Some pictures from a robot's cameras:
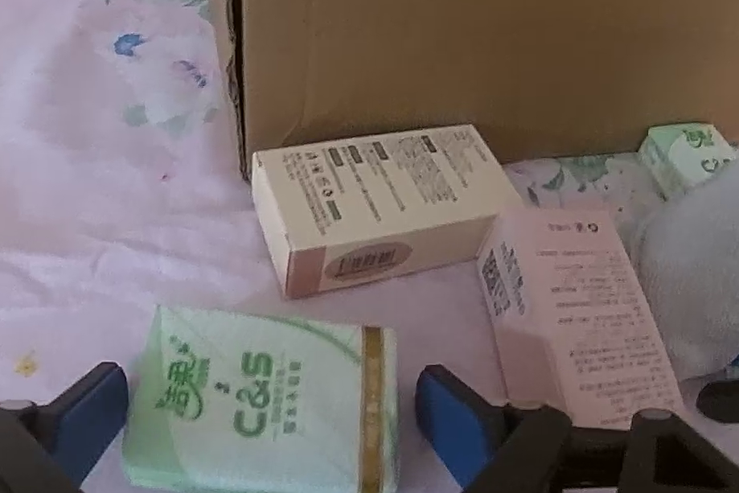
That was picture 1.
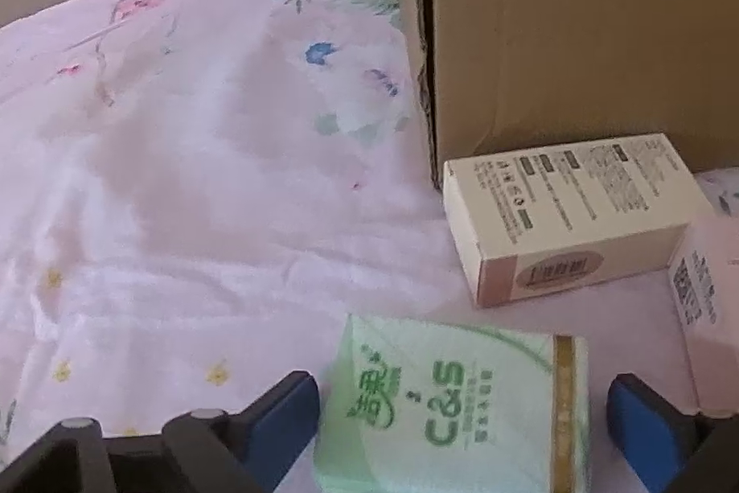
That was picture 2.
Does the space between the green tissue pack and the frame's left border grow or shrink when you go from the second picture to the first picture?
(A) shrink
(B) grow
(A)
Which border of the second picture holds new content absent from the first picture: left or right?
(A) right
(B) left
(B)
